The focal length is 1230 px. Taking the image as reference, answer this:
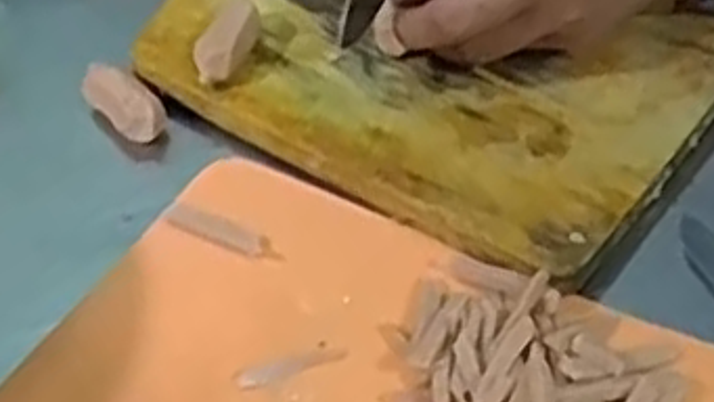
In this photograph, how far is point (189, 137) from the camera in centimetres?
53.7

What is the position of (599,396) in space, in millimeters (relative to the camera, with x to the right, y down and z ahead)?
(82, 66, 417)

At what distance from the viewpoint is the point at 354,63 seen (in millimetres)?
541

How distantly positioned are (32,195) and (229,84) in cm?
9.4

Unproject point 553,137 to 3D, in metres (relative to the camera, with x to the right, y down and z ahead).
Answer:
(0.081, -0.026, 0.506)

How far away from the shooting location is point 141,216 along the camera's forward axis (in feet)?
1.650

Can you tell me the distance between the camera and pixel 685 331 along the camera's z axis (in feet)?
1.480

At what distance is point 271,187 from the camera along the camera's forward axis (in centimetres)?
50.2

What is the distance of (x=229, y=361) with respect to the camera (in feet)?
1.481

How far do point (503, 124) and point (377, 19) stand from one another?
8.5cm

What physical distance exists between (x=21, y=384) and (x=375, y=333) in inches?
5.04

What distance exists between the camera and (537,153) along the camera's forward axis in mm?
501

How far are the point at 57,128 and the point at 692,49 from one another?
28.4 centimetres

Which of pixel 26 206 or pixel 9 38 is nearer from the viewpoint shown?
pixel 26 206

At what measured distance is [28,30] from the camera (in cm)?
59.7

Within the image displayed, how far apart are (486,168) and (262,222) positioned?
9.2cm

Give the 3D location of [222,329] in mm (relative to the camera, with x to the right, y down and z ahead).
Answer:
(-49, 47, 460)

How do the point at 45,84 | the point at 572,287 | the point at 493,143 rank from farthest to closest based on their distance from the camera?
the point at 45,84 > the point at 493,143 > the point at 572,287

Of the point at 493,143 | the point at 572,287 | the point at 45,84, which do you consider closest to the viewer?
the point at 572,287

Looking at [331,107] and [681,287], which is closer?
[681,287]

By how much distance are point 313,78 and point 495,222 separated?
0.377ft

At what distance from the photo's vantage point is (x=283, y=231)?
0.488 metres

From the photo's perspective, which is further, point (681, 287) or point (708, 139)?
point (708, 139)
